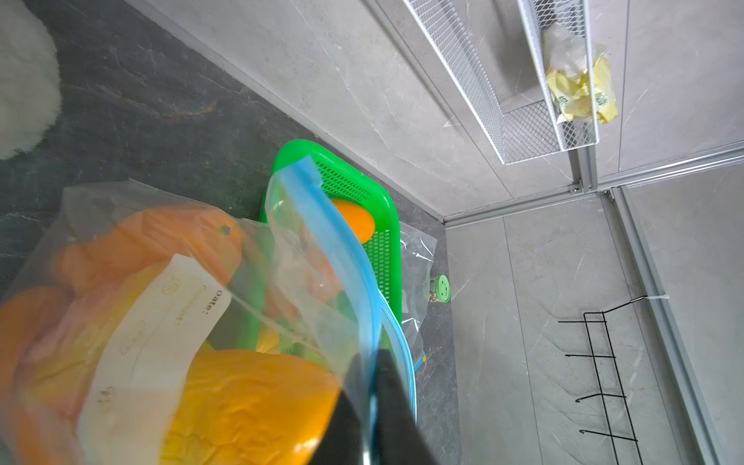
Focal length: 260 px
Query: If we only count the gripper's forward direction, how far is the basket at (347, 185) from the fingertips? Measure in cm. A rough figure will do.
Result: 36 centimetres.
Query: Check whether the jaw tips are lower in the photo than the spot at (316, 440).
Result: No.
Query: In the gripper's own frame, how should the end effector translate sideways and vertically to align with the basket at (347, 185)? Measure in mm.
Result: Left: 41 millimetres, down: 59 millimetres.
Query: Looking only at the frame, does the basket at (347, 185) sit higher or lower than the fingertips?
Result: Higher.
